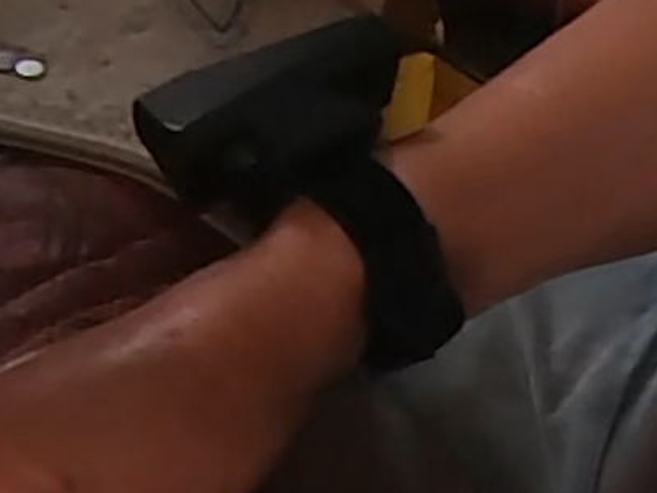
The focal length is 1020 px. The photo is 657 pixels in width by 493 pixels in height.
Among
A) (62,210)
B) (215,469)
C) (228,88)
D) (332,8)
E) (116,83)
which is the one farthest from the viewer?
(332,8)

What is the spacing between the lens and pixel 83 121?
1.350ft

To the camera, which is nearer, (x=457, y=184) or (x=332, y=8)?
(x=457, y=184)

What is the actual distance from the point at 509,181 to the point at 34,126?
20.9cm

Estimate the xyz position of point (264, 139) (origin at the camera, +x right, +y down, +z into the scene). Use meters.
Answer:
(-0.016, -0.027, 0.269)

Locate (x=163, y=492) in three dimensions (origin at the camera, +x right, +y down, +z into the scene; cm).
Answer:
(-3.7, 5.6, 23.3)

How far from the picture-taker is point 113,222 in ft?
1.29

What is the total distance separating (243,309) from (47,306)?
141mm

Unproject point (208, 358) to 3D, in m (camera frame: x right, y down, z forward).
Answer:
(-0.027, 0.026, 0.238)

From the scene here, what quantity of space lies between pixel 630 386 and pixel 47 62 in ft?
0.91

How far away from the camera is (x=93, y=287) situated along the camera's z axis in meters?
0.37

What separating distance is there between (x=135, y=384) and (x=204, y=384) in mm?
15

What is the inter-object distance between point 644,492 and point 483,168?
15.3 centimetres

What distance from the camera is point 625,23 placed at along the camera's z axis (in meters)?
0.31

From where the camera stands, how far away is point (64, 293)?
36.7 centimetres

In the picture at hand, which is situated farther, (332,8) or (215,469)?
(332,8)

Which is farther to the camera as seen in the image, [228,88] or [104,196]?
[104,196]

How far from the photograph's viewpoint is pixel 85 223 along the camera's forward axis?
1.274 feet

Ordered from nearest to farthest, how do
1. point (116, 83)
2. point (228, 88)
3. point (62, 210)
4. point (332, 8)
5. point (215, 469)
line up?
point (215, 469) < point (228, 88) < point (62, 210) < point (116, 83) < point (332, 8)

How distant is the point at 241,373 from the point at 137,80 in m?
0.23

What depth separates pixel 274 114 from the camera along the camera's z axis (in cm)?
26.8

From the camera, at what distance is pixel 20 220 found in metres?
0.38

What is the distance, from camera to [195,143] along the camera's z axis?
266 mm
